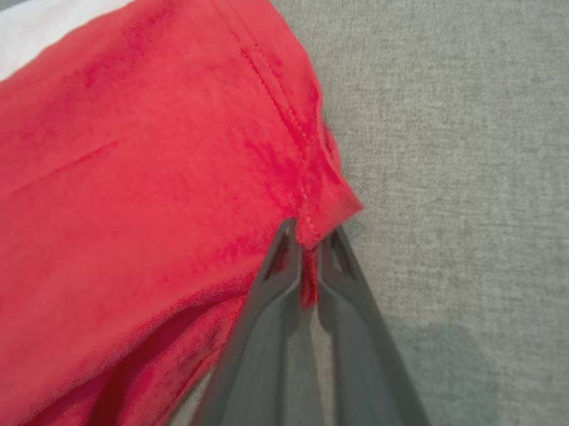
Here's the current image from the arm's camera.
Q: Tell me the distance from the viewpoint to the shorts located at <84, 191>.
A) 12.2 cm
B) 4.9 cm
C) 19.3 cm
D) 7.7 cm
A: A) 12.2 cm
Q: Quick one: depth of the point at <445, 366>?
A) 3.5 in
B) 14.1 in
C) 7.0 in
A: A) 3.5 in
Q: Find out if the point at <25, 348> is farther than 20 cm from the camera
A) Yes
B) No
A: B) No
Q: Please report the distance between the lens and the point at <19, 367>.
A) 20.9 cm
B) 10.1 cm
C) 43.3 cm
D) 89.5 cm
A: B) 10.1 cm
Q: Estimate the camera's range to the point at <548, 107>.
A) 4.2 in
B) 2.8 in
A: A) 4.2 in
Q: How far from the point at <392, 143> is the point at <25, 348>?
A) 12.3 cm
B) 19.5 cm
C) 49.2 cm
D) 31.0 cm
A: A) 12.3 cm
